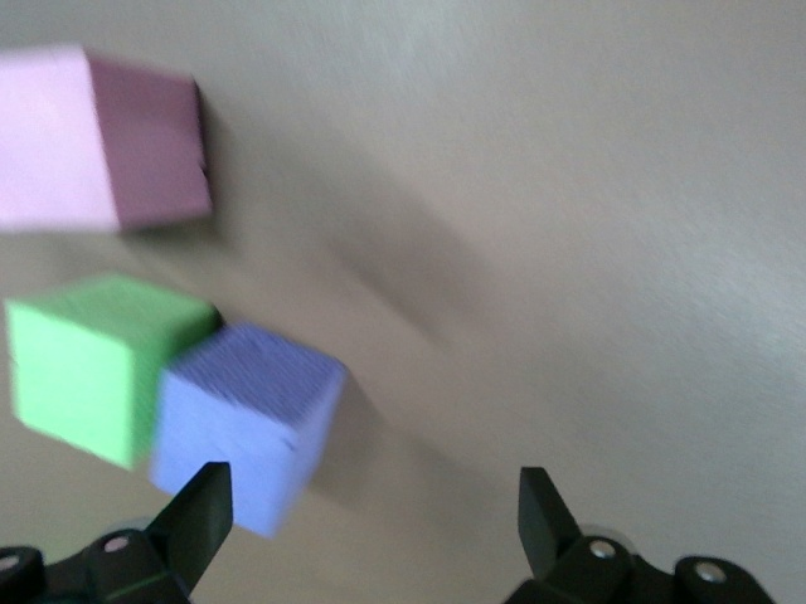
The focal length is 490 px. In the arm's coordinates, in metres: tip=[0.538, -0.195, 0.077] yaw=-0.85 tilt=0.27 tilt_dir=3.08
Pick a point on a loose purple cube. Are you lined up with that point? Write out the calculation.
Loose purple cube: pixel (248, 422)
Where the gripper would land: (418, 386)
Offset right in the image: about -0.059 m
Offset up in the image: about 0.008 m (measured parallel to the ground, though from here the point appears below the landing spot)
Image right, in the arm's axes = (cos(yaw), sin(yaw)) = (cos(-0.85), sin(-0.85)) = (0.660, -0.751)
Image up, in the arm's axes = (-sin(yaw), cos(yaw)) = (0.751, 0.660)
Move = offset right * image right + offset up * image up = -0.059 * (0.660, -0.751) + 0.008 * (0.751, 0.660) = (-0.033, 0.050) m
Target = tip + move = (0.538, -0.195) + (-0.033, 0.050) = (0.505, -0.145) m
Distance to move = sqrt((-0.033)^2 + 0.050^2) = 0.060 m
Lined up (within 0.02 m)? 0.060 >= 0.02, so no
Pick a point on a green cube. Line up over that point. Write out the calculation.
Green cube: pixel (95, 365)
Where the gripper would land: (418, 386)
Offset right in the image: about -0.126 m
Offset up in the image: about 0.027 m
Image right, in the arm's axes = (cos(yaw), sin(yaw)) = (cos(-0.85), sin(-0.85)) = (0.660, -0.751)
Image up, in the arm's axes = (-sin(yaw), cos(yaw)) = (0.751, 0.660)
Move = offset right * image right + offset up * image up = -0.126 * (0.660, -0.751) + 0.027 * (0.751, 0.660) = (-0.063, 0.112) m
Target = tip + move = (0.538, -0.195) + (-0.063, 0.112) = (0.475, -0.083) m
Distance to move = sqrt((-0.063)^2 + 0.112^2) = 0.129 m
Lined up before the move (within 0.02 m)? 0.129 >= 0.02, so no
